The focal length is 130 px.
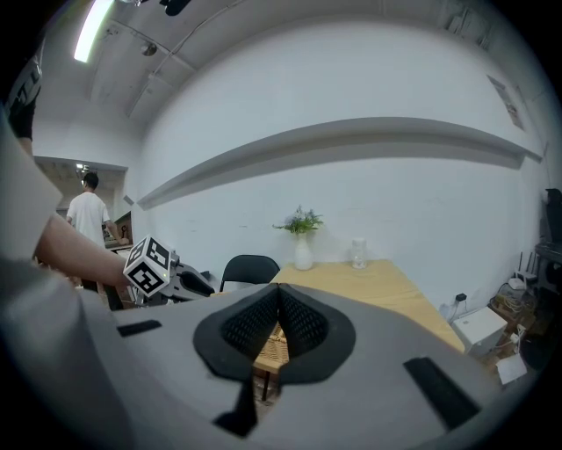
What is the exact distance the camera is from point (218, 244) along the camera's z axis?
3.337 feet

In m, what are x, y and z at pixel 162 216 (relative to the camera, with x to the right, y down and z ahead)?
(-1.532, -0.051, 1.382)

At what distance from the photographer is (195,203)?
1.107 metres

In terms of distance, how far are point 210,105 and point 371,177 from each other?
1341mm

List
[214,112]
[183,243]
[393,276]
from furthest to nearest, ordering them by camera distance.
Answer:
1. [183,243]
2. [214,112]
3. [393,276]

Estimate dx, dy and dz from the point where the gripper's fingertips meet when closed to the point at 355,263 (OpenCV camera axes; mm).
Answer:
(380, 162, 493)

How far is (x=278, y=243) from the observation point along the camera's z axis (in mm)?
830

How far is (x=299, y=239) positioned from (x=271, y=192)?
1.160ft

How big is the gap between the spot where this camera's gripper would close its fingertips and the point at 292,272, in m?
0.604

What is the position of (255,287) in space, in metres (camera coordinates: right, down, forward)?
(-0.020, 0.055, 0.100)

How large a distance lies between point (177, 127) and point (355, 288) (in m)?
1.962

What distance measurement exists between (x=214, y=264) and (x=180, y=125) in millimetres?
1457

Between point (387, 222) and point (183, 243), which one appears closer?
point (387, 222)

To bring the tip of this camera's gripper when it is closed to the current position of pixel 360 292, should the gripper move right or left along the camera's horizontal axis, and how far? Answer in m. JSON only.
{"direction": "right", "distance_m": 0.303}

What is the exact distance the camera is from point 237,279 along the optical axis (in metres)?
0.833

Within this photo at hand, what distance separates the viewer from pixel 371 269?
55.5 centimetres

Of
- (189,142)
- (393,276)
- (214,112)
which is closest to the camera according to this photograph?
(393,276)

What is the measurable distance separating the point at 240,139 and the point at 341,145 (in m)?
0.602

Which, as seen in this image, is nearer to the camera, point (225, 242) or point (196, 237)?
point (225, 242)

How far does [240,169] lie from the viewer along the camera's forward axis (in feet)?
2.995

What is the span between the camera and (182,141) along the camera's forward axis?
37.96 inches

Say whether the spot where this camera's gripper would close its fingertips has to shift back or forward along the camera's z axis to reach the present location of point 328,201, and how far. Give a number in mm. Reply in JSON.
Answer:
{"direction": "forward", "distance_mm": 608}

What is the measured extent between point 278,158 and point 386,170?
646 millimetres

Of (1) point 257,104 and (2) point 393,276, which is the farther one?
(1) point 257,104

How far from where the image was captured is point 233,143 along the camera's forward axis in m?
0.736

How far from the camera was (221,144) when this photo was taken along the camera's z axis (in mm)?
772

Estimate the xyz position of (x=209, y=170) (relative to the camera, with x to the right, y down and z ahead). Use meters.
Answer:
(-0.608, -0.422, 1.008)
